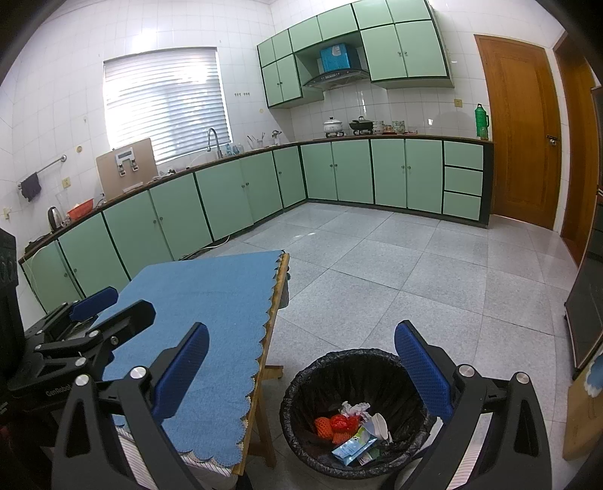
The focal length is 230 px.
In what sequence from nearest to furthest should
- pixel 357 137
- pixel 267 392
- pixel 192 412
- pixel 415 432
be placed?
pixel 192 412
pixel 415 432
pixel 267 392
pixel 357 137

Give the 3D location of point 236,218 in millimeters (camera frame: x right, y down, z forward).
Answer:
(-649, -375, 2198)

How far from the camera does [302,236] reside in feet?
6.546

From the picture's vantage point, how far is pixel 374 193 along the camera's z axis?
7.439 ft

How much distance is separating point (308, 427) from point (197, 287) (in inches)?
18.11

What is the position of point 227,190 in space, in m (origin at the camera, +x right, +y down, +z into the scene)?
(-0.712, -0.631, 2.047)

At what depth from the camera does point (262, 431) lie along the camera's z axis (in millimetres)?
512

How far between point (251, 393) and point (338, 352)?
1.079 feet

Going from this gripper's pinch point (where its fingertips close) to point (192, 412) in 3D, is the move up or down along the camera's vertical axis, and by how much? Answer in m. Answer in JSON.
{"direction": "down", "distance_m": 0.189}

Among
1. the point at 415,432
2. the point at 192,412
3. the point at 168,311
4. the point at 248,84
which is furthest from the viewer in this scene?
the point at 248,84

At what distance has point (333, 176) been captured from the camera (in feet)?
8.211

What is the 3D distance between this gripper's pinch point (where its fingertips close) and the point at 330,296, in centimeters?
113.3

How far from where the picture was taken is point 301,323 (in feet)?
3.598

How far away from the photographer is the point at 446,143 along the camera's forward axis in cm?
152.8

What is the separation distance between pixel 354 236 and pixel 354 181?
82.5 cm

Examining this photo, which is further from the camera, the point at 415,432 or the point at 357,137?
the point at 357,137

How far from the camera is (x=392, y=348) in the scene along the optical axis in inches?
33.97

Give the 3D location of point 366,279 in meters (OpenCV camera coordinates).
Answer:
(0.374, 0.132, 1.317)

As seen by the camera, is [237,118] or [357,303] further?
[237,118]

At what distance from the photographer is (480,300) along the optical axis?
95.4 cm

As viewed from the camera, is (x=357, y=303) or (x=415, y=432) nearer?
(x=415, y=432)

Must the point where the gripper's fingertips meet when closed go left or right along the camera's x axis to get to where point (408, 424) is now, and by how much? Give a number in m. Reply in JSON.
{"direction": "right", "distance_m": 0.261}

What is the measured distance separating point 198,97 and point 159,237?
5.526 ft

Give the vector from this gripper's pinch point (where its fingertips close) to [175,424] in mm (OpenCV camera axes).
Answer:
(-188, 212, 107)

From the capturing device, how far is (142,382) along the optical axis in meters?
0.059

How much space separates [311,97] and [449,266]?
2.518m

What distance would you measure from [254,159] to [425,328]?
211.3cm
